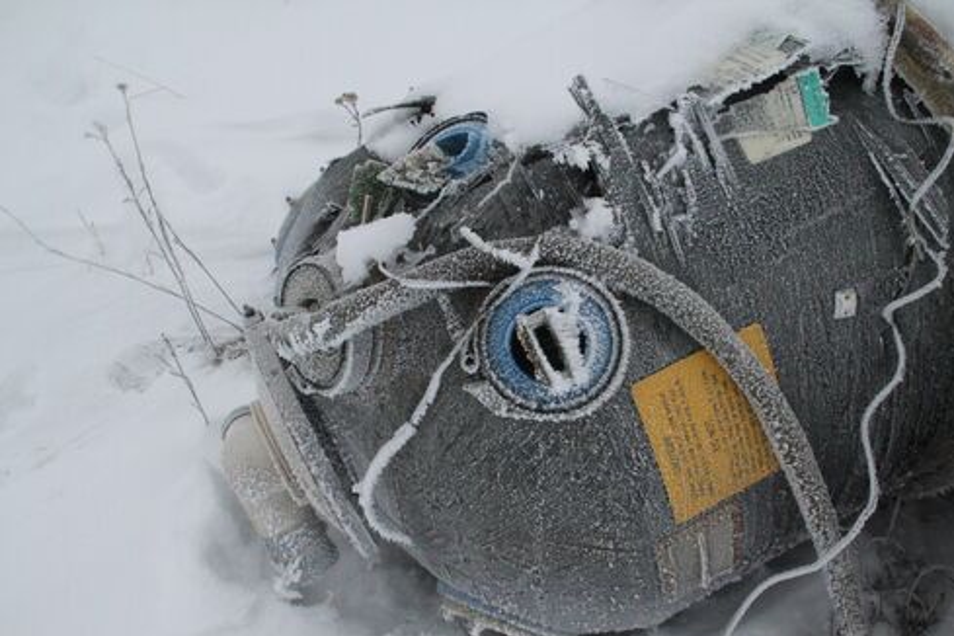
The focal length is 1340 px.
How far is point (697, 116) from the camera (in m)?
2.018
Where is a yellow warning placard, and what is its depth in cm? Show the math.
Position in the image: (705, 430)
Edge pixels: (703, 512), (705, 352)
Size in the image = √((705 - 703)² + (512 - 352)²) = 160 px
Physical size ≈ 24.0 cm
Depth = focal length × physical size / size in the image = 1340 × 24.0 / 160 = 201.0 cm
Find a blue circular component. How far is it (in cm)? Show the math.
Position in the image: (555, 342)
Edge pixels: (488, 375), (619, 311)
Size in the image = √((619 - 488)² + (375 - 311)²) = 146 px
Physical size ≈ 21.0 cm
Depth = focal length × physical size / size in the image = 1340 × 21.0 / 146 = 192.7 cm
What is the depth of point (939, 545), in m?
2.622
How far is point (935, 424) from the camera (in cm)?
221.0
